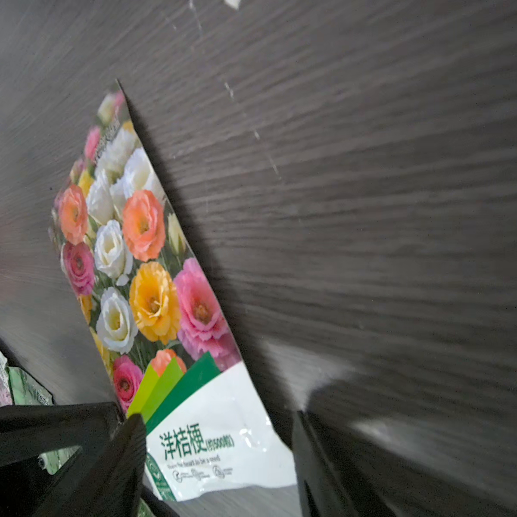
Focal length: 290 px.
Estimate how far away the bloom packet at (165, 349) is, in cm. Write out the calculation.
Physical size ≈ 16.5 cm
Edge pixels: (77, 159), (230, 488)
Size in the image = √((230 − 77)² + (488 − 159)²) = 363 px
Distance from the camera = focal length × physical size / size in the image = 290 × 16.5 / 363 = 13.2 cm
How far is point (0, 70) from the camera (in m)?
0.240
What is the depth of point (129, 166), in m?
0.127
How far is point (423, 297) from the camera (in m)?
0.068
